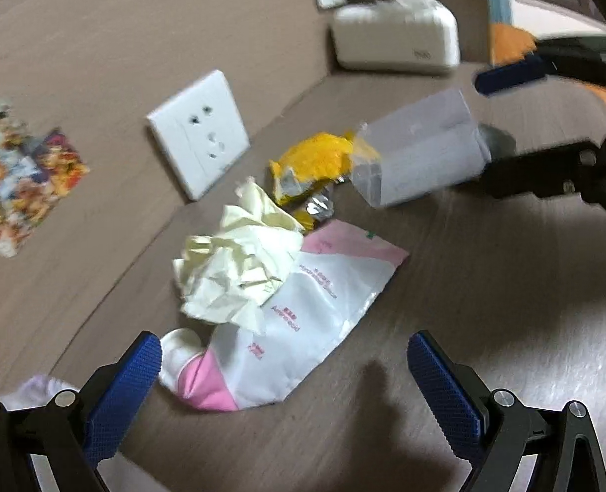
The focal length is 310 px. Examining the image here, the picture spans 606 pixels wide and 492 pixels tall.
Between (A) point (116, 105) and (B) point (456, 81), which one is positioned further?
(B) point (456, 81)

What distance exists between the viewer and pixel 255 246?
124mm

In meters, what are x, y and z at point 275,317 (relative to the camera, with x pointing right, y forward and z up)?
(-0.011, 0.124, -0.030)

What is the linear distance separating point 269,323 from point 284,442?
56 millimetres

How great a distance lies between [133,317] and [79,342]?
0.186 feet

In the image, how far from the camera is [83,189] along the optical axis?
16.6 cm

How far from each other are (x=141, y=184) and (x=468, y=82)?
1.264ft

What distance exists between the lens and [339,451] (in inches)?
4.25

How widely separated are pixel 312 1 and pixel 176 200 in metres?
0.32

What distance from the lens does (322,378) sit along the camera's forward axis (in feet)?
0.43

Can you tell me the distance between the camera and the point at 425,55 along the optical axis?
1.027 feet

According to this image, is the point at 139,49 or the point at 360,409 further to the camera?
the point at 139,49

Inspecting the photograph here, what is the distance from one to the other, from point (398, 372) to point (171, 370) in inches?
4.09

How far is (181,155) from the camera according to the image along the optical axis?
0.725ft

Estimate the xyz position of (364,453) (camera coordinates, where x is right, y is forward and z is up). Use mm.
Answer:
(27, 105, -87)

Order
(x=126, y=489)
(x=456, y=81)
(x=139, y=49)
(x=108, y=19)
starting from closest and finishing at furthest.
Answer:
(x=126, y=489) → (x=108, y=19) → (x=139, y=49) → (x=456, y=81)

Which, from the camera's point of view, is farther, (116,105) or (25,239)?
(116,105)

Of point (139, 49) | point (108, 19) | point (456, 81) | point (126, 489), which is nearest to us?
point (126, 489)

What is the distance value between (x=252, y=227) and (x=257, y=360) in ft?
0.19

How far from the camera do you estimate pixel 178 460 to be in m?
0.11

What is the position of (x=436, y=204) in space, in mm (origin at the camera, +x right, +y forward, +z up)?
(88, 187, 27)

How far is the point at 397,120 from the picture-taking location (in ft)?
0.59

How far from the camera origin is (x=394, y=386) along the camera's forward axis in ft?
0.40
